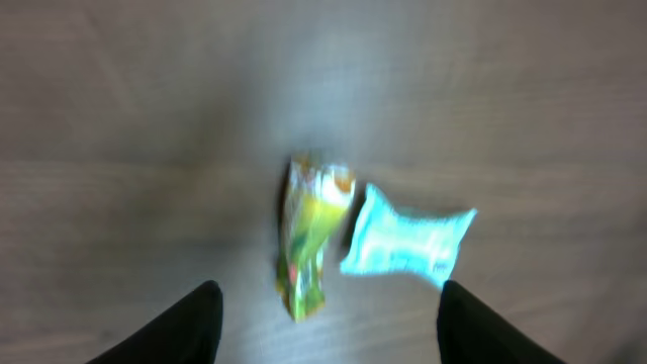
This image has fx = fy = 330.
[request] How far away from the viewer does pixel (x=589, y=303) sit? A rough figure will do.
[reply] 41 centimeters
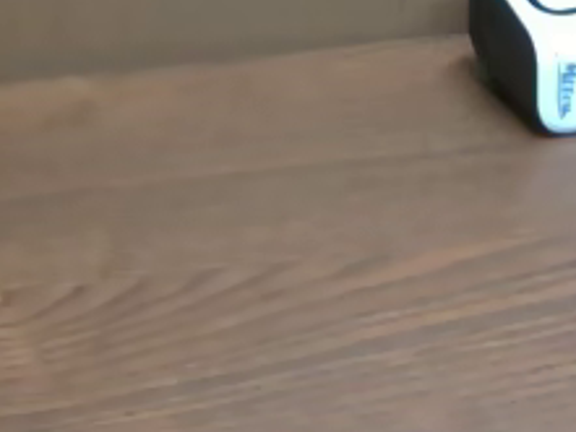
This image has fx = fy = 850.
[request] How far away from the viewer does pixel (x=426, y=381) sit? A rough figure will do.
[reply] 35 centimeters
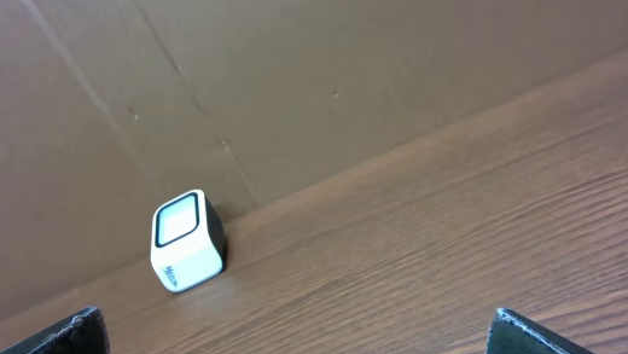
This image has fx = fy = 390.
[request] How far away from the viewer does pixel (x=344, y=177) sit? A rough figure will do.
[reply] 63 centimeters
